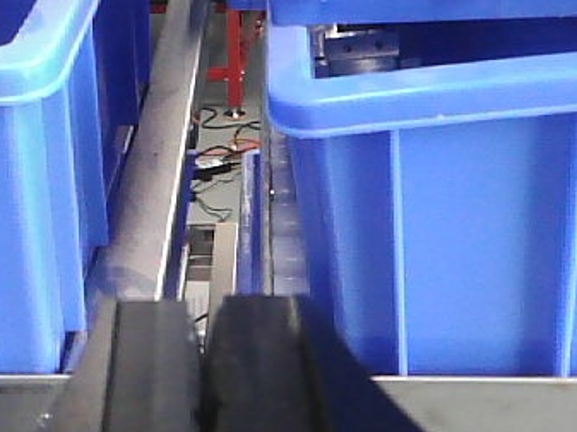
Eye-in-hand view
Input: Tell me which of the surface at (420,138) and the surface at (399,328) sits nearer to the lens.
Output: the surface at (420,138)
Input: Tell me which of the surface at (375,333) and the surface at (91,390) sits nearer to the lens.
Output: the surface at (91,390)
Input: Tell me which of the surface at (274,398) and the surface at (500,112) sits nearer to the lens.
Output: the surface at (274,398)
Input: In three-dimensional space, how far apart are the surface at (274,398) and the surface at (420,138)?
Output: 22.5 centimeters
